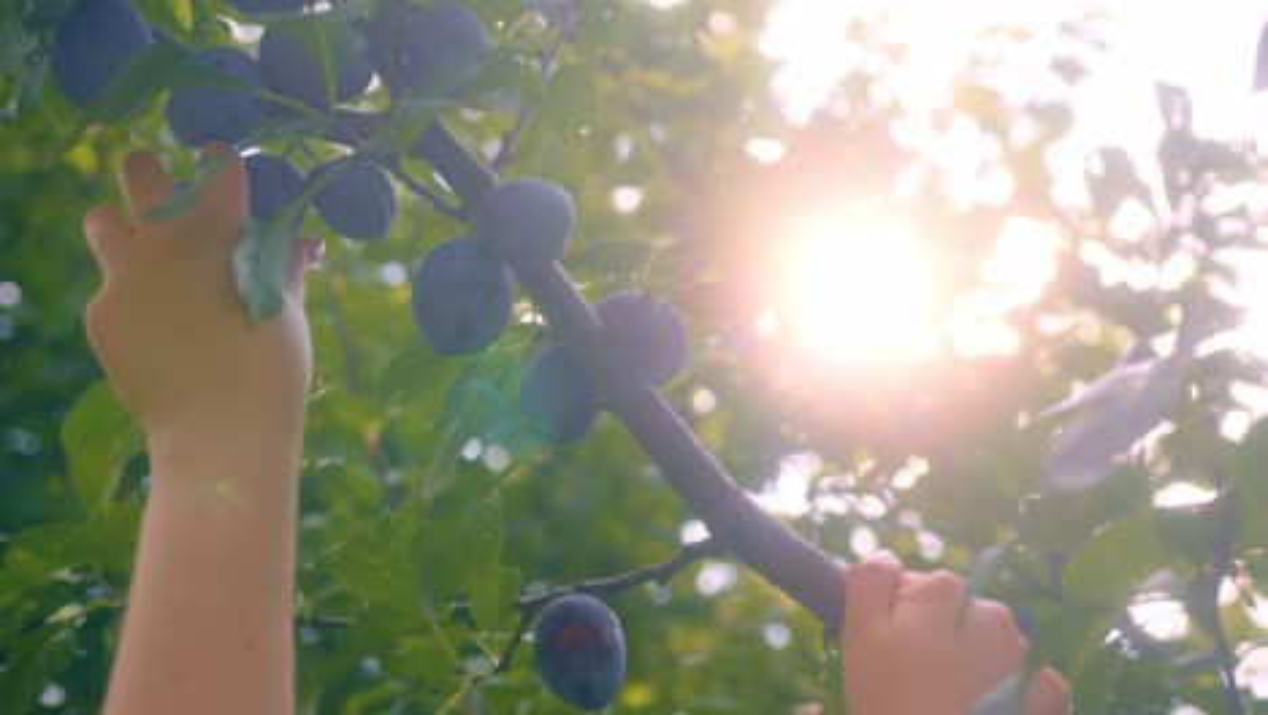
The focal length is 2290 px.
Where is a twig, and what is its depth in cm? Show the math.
Location: (600, 586)
Edges: (478, 675), (713, 540)
Size in the image = sqrt((713 - 478)^2 + (675 - 540)^2) = 271 px
Actual size: about 9.5 cm
Depth = focal length * actual size / size in the image = 2290 * 9.5 / 271 = 80.3 cm
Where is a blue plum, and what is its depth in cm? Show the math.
Location: (461, 299)
Edges: (459, 353), (461, 239)
Size in the image = sqrt((461 - 459)^2 + (353 - 239)^2) = 114 px
Actual size: about 4.0 cm
Depth = focal length * actual size / size in the image = 2290 * 4.0 / 114 = 80.4 cm
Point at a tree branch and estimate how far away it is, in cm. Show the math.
Location: (646, 404)
Edges: (353, 112), (835, 626)
Size in the image = sqrt((835 - 353)^2 + (626 - 112)^2) = 705 px
Actual size: about 23.5 cm
Depth = focal length * actual size / size in the image = 2290 * 23.5 / 705 = 76.3 cm
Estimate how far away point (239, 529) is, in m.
0.725
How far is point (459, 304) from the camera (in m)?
0.811
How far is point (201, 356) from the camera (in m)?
0.741
